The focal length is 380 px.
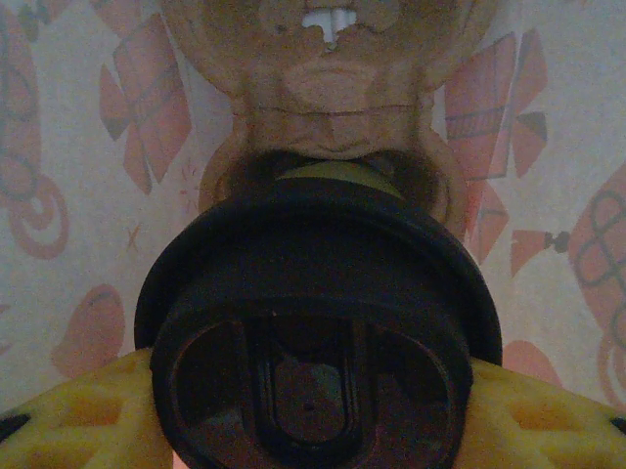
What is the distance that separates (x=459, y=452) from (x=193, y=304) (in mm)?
56

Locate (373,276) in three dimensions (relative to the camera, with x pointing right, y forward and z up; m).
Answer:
(0.010, 0.070, -0.008)

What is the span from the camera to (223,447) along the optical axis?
82 millimetres

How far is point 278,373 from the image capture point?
0.268 feet

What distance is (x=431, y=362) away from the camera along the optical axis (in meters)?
0.07

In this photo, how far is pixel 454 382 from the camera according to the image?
7.2cm

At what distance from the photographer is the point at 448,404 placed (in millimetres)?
73

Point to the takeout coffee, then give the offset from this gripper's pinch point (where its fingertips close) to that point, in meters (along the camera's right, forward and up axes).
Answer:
(313, 342), offset (-0.001, -0.013, 0.012)

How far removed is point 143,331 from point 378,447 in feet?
0.20

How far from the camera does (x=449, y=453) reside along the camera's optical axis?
74mm

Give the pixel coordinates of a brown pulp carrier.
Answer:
(328,88)

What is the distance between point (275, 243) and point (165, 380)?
0.111 feet

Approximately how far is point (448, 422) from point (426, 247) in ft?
0.11

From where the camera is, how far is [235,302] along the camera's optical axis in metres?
0.07

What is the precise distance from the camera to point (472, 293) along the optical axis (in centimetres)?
8.5

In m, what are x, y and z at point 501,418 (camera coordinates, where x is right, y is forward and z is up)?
(0.031, 0.064, -0.031)
